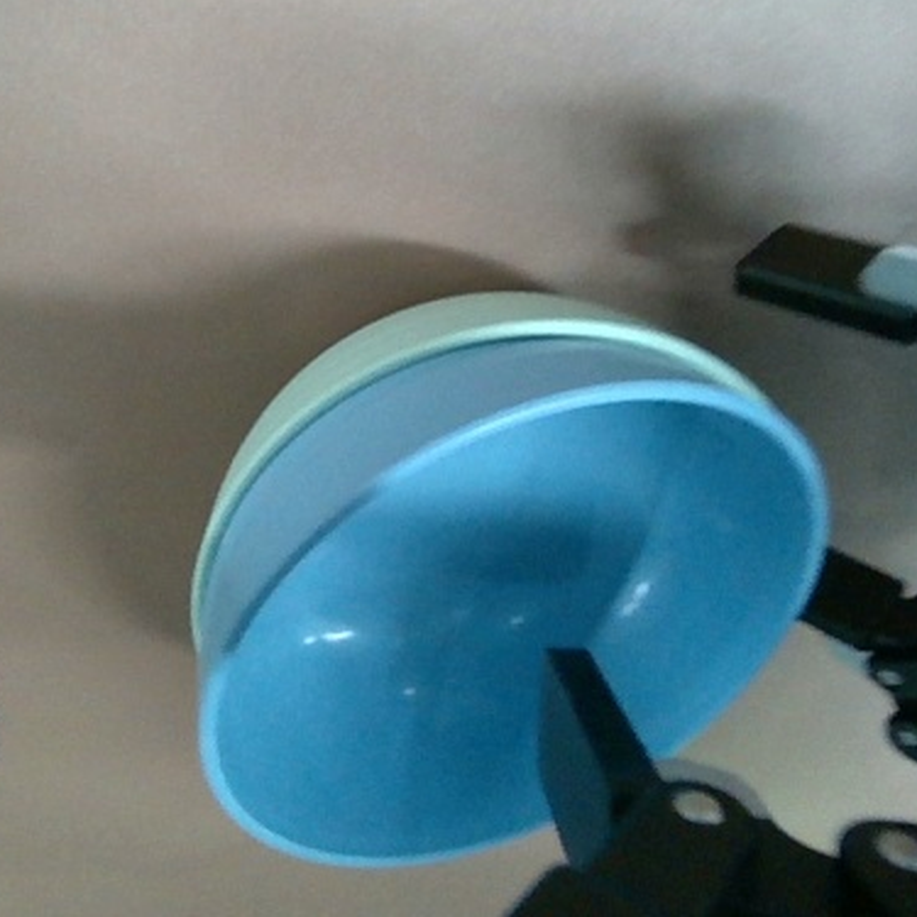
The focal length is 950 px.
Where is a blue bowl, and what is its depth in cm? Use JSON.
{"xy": [504, 502], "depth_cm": 23.5}
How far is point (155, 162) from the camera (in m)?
0.21
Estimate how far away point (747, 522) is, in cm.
21.1
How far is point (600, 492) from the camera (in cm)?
23.4
